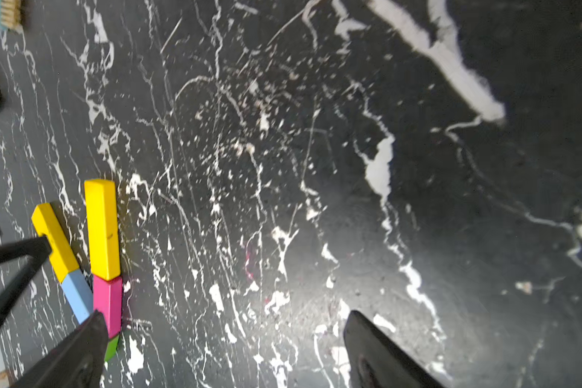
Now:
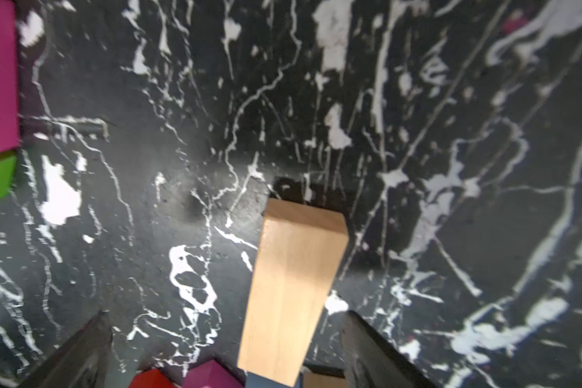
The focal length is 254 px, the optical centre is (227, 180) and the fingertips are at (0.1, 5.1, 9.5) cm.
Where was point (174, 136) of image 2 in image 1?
[175, 331]
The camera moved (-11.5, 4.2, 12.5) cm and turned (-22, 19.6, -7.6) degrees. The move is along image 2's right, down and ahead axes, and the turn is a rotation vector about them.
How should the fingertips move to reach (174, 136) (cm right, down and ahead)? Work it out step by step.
Match in image 1: (175, 331)
Lens distortion: small
Corrected for the turn = (175, 331) rotated by (22, -19.6, 7.6) degrees = (74, 217)
Shift in x = 74 - 174 = -100 px
Pixels from centre = 74 - 227 = -153 px
Depth = (focal length * move right - pixels from centre * move ahead) / shift = (254 * (-11.5) - (-153) * 12.5) / (-100) = (-2921 - (-1912.5)) / (-100) = -1008.5 / (-100) = 10.1 cm
Right of the camera = (x - centre x) * depth / focal length = (174 - 227) * 10.1 / 254 = -2.1 cm
Down from the camera = (y - centre y) * depth / focal length = (136 - 180) * 10.1 / 254 = -1.7 cm
From the fingertips = (right, down, depth) - fingertips = (-2.1, -1.7, 10.1) - (0.1, 5.1, 9.5) = (-2.2, -6.8, 0.6) cm
Between the fingers? no
